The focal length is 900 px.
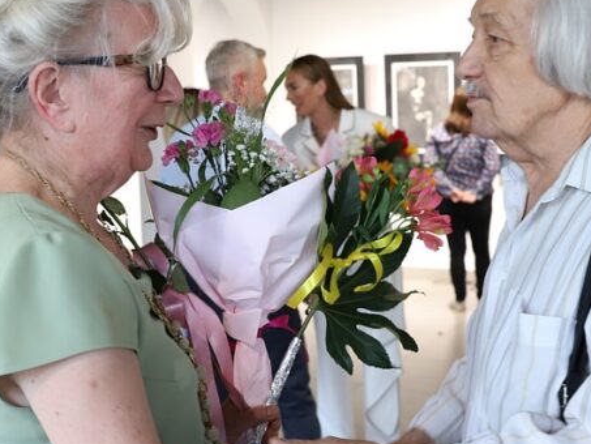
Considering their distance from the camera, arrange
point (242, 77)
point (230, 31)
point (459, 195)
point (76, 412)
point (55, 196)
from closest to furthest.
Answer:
point (76, 412), point (55, 196), point (242, 77), point (459, 195), point (230, 31)

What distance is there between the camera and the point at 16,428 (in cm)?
106

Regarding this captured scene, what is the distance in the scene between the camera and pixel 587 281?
3.83 ft

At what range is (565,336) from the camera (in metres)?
1.21

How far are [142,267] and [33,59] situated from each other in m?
0.39

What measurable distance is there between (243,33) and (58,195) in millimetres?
8511

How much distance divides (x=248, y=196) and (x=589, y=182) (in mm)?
509

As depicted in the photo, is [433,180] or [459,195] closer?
[433,180]

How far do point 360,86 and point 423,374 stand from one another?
400 cm

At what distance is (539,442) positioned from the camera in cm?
109

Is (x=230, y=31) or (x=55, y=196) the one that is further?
(x=230, y=31)

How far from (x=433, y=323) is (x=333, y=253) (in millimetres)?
5883

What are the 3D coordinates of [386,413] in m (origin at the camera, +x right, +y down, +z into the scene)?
(0.43, 0.90, 4.18)

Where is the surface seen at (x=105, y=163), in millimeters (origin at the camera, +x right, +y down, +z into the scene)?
(-248, -74, 1213)

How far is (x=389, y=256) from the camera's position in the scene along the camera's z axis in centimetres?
150

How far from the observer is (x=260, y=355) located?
145cm

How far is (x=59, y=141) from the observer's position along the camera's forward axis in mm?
1193

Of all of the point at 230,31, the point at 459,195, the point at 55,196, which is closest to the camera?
the point at 55,196

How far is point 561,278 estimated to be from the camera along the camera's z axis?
4.05 ft

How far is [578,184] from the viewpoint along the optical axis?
1.28 meters

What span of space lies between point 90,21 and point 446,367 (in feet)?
16.5

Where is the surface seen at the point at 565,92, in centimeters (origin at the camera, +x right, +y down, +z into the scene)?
(41, -20, 134)
